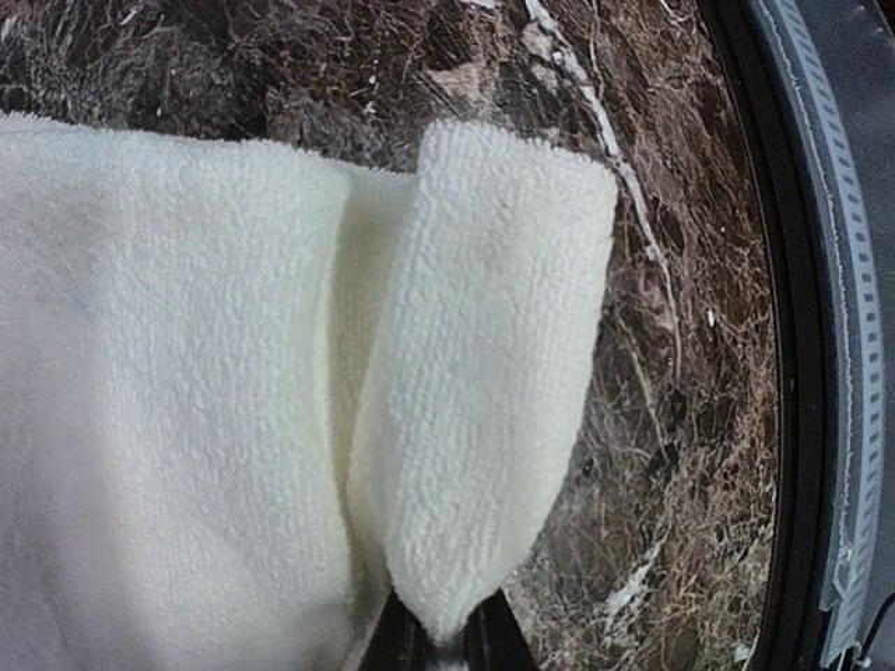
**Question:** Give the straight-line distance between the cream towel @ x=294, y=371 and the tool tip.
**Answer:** Looks like 5.7 centimetres.

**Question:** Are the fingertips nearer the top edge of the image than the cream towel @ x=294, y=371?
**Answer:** No.

